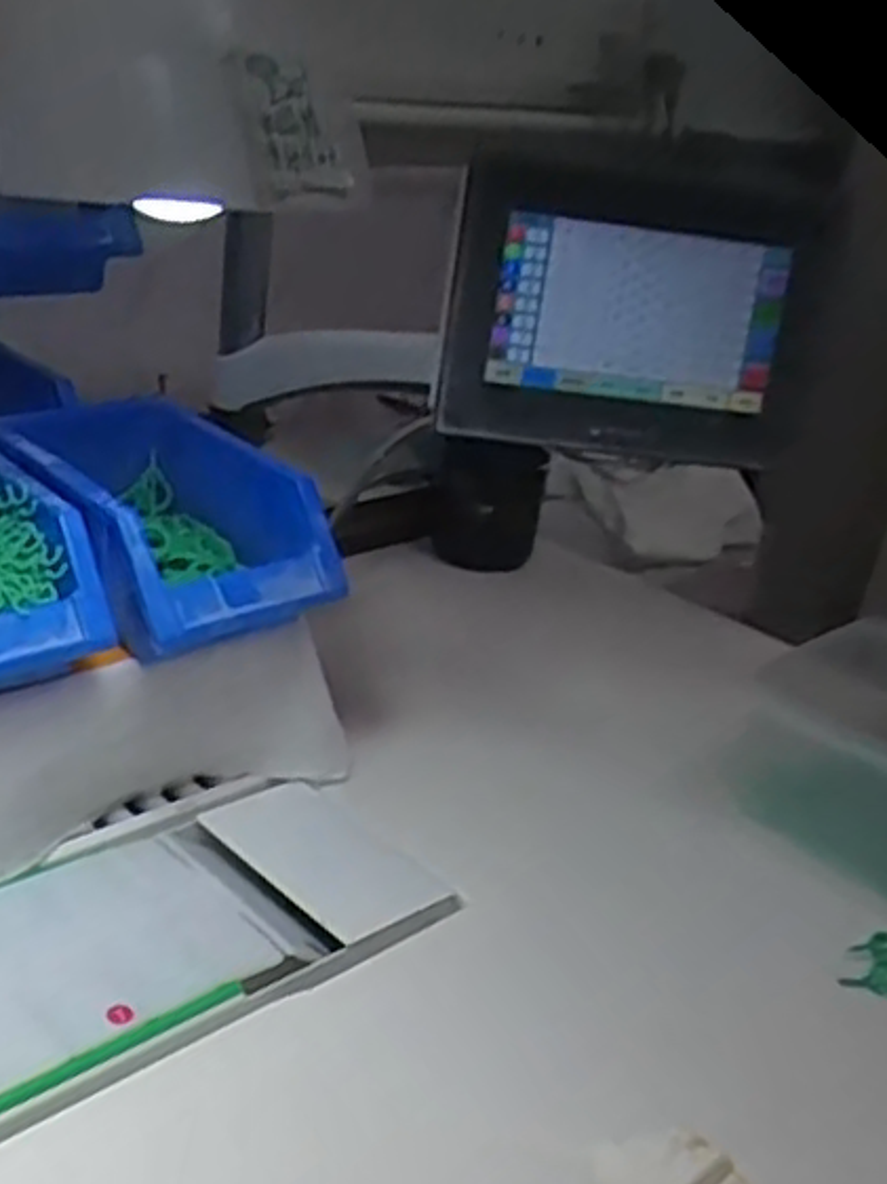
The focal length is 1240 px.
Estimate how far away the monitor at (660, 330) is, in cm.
65.4
